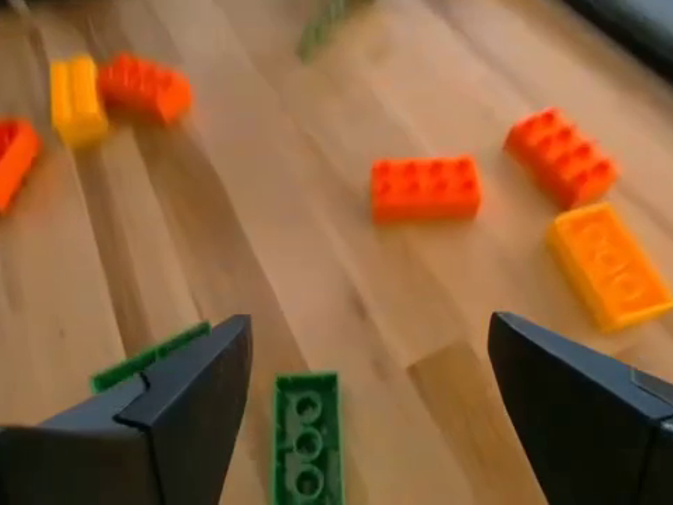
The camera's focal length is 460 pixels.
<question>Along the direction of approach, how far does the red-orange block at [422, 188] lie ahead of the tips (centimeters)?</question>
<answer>17.2</answer>
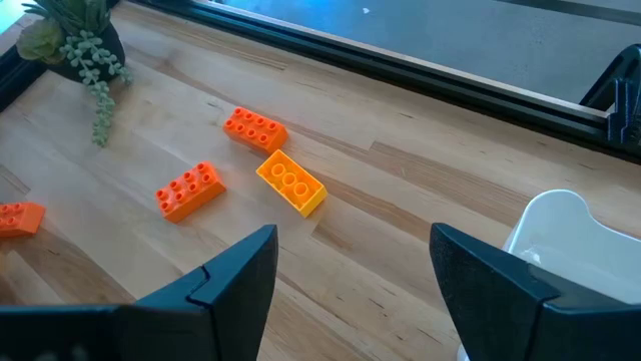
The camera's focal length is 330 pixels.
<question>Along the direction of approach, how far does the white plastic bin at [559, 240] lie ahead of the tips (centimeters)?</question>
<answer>10.2</answer>
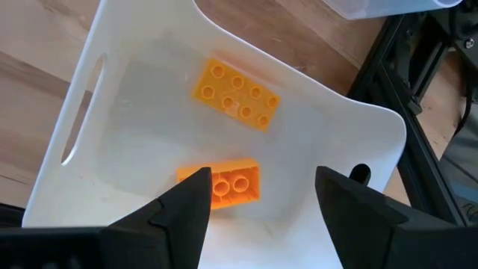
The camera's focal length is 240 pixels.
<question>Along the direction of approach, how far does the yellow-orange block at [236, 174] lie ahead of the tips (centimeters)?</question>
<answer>7.4</answer>
